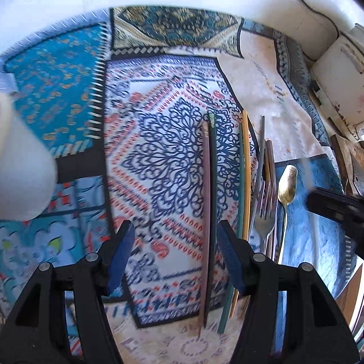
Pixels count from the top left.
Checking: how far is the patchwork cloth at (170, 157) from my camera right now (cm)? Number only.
16.5
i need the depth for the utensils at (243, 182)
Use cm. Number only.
16.6
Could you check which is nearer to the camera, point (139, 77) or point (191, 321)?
point (191, 321)
